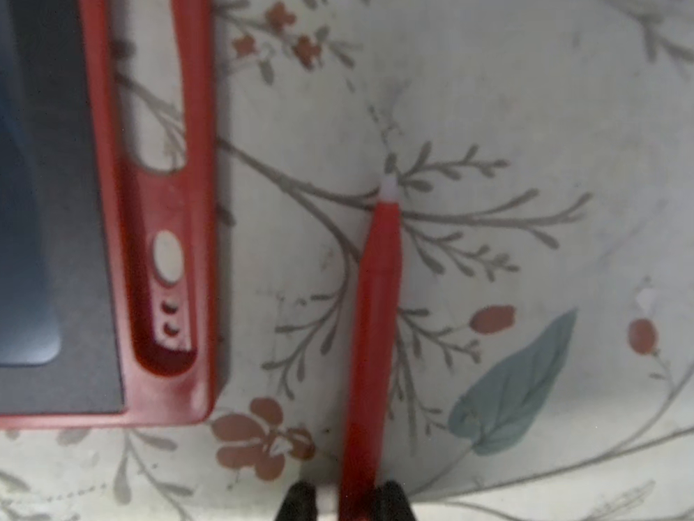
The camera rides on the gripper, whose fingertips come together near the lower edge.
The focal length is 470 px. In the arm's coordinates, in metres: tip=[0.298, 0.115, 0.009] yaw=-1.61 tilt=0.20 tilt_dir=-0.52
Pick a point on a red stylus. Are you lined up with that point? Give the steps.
Red stylus: at (381, 260)
Spot straight below the gripper: (353, 509)
Error right in the image ≈ 0.004 m
Error up in the image ≈ 0.051 m
Image right, in the arm's axes = (cos(yaw), sin(yaw)) = (cos(-1.61), sin(-1.61)) = (-0.039, -0.999)
Image up, in the arm's axes = (-sin(yaw), cos(yaw)) = (0.999, -0.039)
Move = error right × image right + error up × image up = 0.004 × (-0.039, -0.999) + 0.051 × (0.999, -0.039) = (0.051, -0.006) m
Goal = tip + move = (0.298, 0.115) + (0.051, -0.006) = (0.349, 0.109) m
Distance to move = √(0.051² + (-0.006)²) = 0.051 m
Lined up (within 0.02 m)? 0.051 ≥ 0.02, so no
